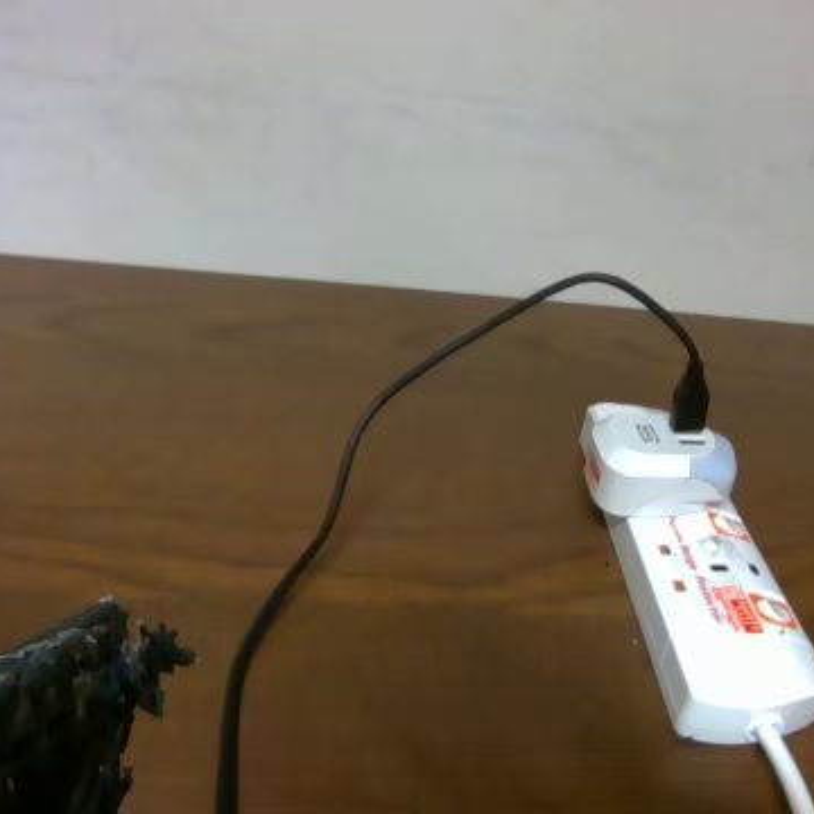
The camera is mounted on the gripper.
### For someone facing the lens head-on, which arm, right or left, could reach the socket without crossing their body?
Left

### To set a cup down right next to the socket, which side of the image should it go on, right or left?
Right

